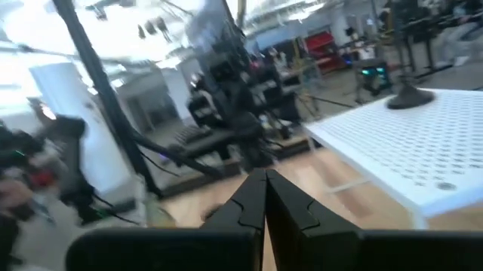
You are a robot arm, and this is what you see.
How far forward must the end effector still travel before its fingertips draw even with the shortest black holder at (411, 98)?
about 28.4 cm
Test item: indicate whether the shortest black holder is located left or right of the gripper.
right
